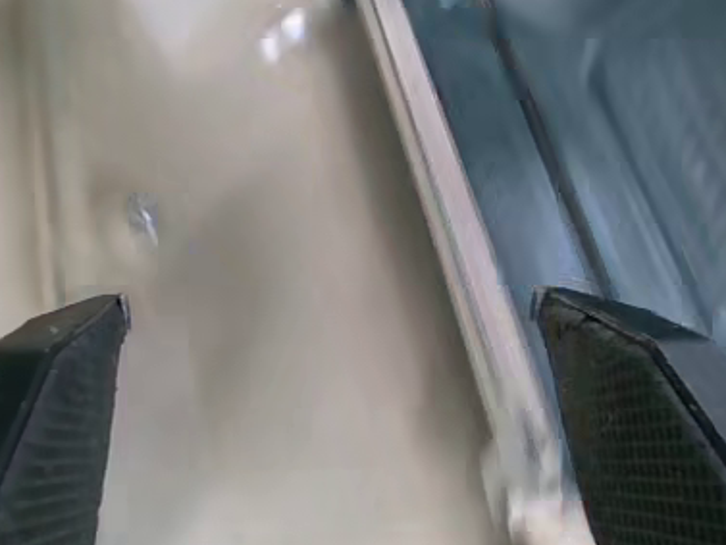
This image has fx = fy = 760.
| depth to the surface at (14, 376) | 7 cm. |
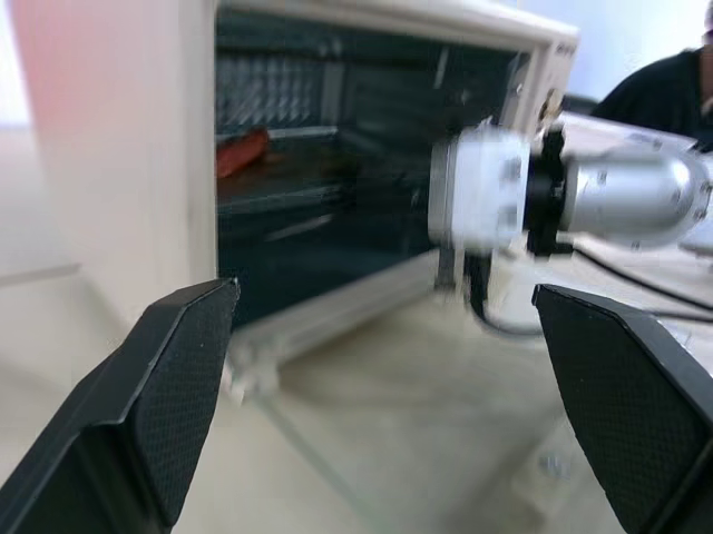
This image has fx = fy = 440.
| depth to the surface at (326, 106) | 44 cm. |
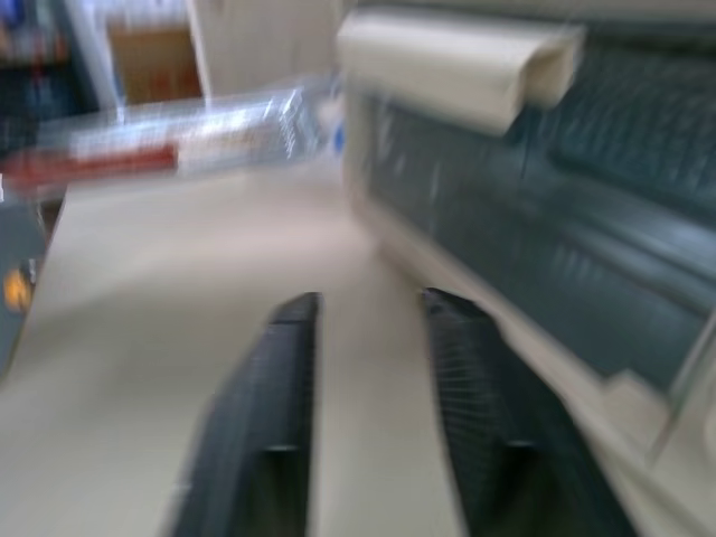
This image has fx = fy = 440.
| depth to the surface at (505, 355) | 7 cm. |
